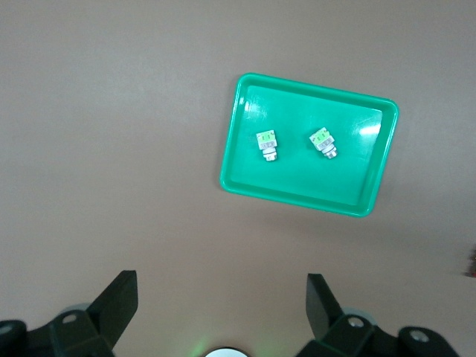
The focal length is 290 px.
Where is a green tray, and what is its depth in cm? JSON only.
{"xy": [341, 185], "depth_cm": 63.9}
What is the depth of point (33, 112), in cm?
64.1
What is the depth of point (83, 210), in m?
0.677
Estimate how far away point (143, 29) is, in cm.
60.0
